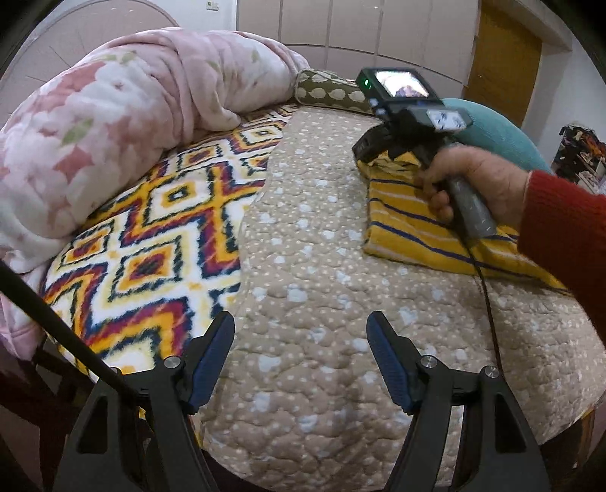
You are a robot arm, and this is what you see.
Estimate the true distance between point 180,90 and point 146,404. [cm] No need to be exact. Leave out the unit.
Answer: 41
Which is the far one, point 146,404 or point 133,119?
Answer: point 133,119
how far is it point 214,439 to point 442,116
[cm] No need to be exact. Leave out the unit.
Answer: 33
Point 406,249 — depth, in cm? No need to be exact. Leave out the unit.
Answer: 20
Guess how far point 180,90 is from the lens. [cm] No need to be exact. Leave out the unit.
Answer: 27
